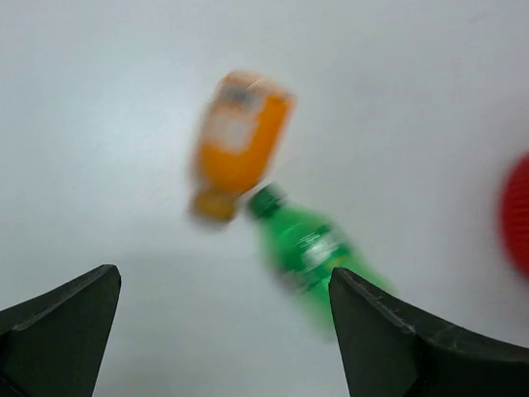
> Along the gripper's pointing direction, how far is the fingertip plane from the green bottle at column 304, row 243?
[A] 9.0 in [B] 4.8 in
B
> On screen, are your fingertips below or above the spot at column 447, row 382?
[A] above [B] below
A
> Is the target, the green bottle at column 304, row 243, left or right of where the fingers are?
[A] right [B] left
A
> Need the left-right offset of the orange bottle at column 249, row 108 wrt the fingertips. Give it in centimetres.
right 1.4 cm
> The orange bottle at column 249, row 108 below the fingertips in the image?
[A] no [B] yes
A
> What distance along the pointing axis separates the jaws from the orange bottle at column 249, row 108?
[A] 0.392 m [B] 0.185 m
B
